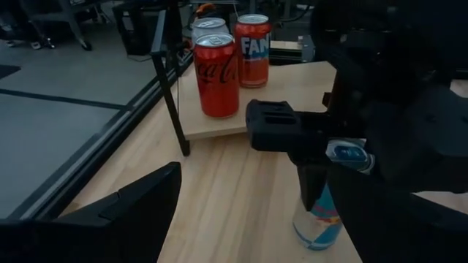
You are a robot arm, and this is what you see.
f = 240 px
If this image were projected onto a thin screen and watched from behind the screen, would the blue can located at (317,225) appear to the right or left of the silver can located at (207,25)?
left
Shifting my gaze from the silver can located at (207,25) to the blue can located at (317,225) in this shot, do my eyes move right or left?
right
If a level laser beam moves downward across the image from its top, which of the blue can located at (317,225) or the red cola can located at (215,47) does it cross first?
the red cola can
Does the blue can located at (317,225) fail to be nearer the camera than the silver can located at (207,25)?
no
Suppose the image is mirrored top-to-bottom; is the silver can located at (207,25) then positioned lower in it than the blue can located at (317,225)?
yes
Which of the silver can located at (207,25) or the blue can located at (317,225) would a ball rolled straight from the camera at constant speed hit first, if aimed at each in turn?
the blue can
